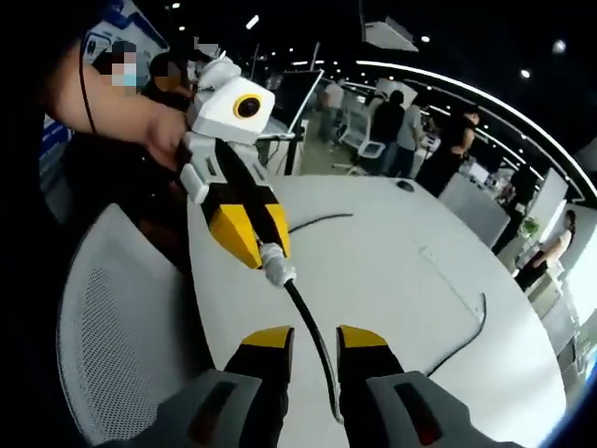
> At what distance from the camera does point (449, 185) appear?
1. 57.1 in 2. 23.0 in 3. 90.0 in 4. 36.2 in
4
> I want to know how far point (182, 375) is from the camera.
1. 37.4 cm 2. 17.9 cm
2
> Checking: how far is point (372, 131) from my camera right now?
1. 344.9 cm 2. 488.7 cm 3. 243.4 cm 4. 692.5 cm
3
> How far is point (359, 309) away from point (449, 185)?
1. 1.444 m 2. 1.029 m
2
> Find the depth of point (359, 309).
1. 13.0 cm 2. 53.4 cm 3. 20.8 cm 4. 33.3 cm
4
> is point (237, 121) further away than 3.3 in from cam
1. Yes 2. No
1
